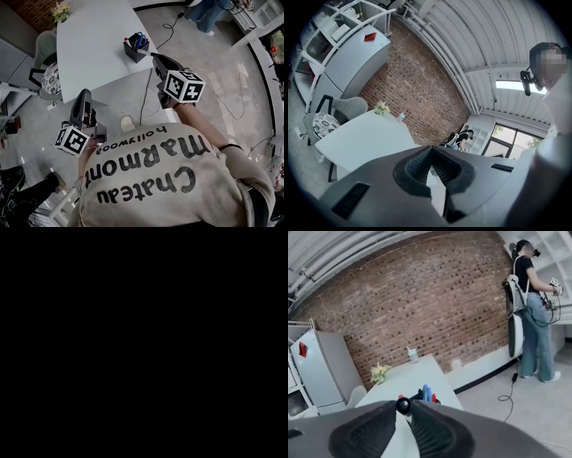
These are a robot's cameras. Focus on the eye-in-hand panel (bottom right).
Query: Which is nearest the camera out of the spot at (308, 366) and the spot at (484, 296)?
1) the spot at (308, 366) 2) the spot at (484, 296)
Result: 1
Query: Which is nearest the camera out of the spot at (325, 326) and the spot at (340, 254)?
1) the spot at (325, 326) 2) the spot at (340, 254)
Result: 2
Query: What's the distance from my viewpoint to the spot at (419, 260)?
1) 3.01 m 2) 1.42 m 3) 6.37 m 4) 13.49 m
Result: 2
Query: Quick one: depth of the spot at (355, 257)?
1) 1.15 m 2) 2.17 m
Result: 1
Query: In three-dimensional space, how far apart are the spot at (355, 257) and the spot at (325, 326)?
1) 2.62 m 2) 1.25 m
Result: 2
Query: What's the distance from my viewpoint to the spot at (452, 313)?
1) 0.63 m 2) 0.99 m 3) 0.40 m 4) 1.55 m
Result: 4
